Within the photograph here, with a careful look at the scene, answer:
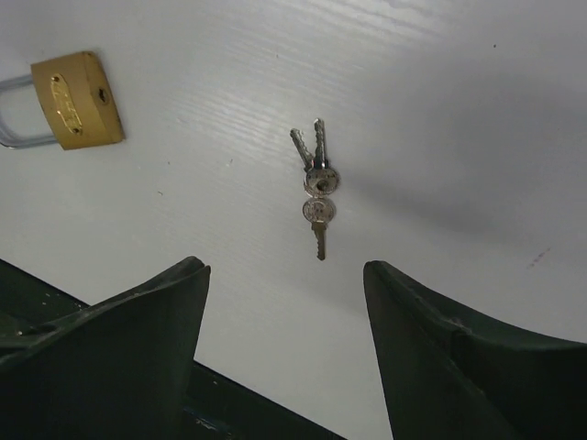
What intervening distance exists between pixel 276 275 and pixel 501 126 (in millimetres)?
163

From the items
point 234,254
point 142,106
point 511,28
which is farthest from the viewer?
point 234,254

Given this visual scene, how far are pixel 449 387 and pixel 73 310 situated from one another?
0.36 meters

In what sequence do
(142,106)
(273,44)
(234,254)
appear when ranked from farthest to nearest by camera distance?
(234,254) → (142,106) → (273,44)

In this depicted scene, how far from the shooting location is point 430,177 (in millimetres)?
198

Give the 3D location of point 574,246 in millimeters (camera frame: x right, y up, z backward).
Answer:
(153, -16, -192)

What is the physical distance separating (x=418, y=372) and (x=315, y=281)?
0.16 meters

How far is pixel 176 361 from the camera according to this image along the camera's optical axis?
0.10 meters

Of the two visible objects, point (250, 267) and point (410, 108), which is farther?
point (250, 267)

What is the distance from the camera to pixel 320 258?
0.778 ft

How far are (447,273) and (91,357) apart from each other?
0.669 ft

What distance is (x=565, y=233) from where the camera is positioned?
190 mm

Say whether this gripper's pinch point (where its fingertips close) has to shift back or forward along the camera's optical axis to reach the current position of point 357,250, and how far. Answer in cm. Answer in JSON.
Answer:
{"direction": "forward", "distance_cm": 8.0}

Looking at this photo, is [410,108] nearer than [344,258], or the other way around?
[410,108]

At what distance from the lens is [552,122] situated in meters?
0.17

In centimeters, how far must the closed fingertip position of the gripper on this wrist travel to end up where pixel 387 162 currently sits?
9.1

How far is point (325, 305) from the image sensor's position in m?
0.25

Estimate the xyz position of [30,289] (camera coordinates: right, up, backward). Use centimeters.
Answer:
(-25.0, -6.9, -34.1)

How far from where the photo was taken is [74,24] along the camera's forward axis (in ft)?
0.72

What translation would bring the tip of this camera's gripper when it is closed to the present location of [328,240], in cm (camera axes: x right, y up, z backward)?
(2.7, 0.4, -8.2)

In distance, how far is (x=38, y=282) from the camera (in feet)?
1.10

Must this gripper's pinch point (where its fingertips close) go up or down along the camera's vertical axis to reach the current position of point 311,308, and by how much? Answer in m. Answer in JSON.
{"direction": "down", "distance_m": 0.047}

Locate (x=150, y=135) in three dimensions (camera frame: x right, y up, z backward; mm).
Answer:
(-93, 54, -237)

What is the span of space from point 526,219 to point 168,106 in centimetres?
21.9

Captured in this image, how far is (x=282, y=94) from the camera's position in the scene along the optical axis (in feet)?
0.66

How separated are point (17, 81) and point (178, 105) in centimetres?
12.5
